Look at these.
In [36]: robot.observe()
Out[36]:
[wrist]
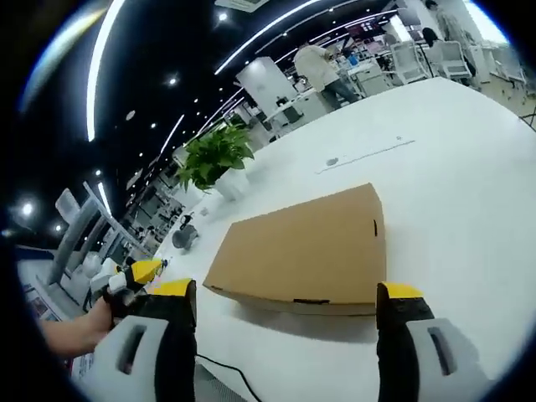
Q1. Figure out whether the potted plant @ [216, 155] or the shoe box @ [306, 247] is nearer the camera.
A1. shoe box

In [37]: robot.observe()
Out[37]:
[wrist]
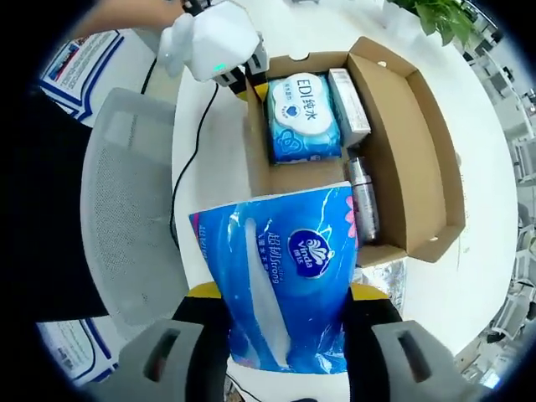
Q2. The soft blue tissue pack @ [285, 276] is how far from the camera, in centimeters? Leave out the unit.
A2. 7.3

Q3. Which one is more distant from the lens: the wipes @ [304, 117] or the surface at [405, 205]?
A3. wipes @ [304, 117]

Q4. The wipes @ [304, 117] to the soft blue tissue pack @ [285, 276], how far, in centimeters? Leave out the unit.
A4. 19.1

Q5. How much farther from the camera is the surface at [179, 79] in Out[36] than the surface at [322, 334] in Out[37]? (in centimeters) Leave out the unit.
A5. 236.6

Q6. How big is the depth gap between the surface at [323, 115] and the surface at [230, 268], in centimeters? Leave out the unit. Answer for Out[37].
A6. 12.3

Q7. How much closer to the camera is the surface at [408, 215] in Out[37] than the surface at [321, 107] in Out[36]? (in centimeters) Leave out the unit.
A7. 254.6

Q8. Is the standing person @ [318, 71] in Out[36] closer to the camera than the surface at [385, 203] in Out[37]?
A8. no

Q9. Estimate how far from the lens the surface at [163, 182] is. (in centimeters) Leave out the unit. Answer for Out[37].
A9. 30.0

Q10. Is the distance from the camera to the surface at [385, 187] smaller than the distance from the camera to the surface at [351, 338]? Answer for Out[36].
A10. no

